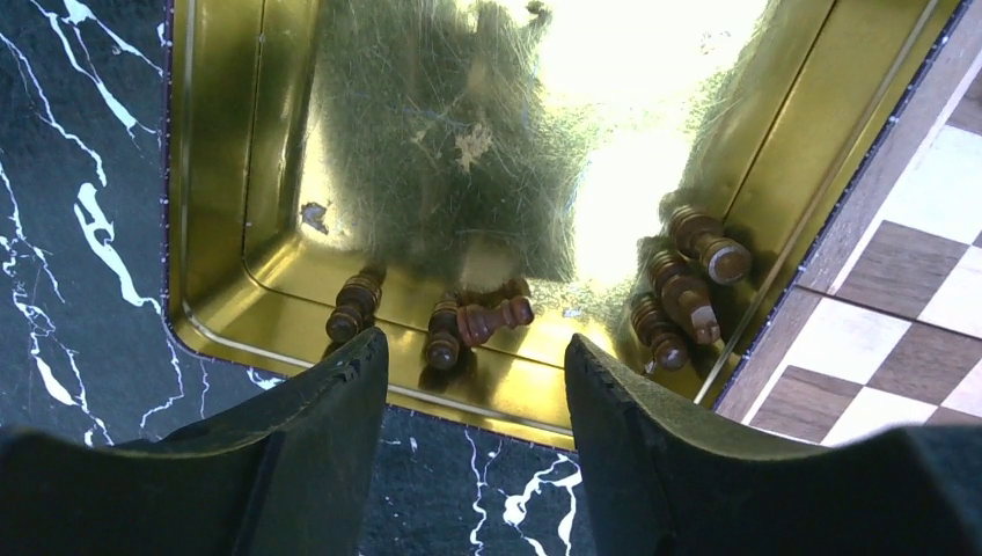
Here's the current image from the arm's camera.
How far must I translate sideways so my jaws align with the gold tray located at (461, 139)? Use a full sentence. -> To line the gripper up with the gold tray, it needs to move 5 millimetres to the left.
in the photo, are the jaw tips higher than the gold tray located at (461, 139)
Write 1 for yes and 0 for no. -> 0.
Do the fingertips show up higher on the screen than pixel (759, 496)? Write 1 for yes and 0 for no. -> 1.
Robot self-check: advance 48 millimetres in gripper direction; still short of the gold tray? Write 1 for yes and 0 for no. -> 1
